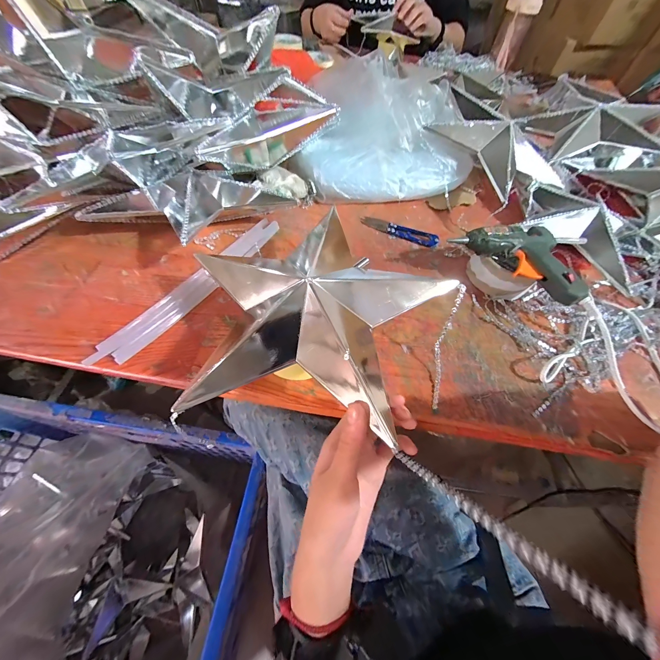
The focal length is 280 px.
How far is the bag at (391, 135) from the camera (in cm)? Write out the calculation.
Opposite edges: (287, 163), (473, 163)
Actual size ~ 31.0 cm
Size in the image = 473 - 287 = 186 px
Depth = focal length * actual size / size in the image = 280 * 31.0 / 186 = 46.7 cm
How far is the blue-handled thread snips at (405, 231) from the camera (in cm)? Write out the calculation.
Opposite edges: (361, 221), (438, 243)
Actual size ~ 12.3 cm
Size in the image = sqrt((438 - 361)**2 + (243 - 221)**2) = 80 px
Depth = focal length * actual size / size in the image = 280 * 12.3 / 80 = 43.0 cm
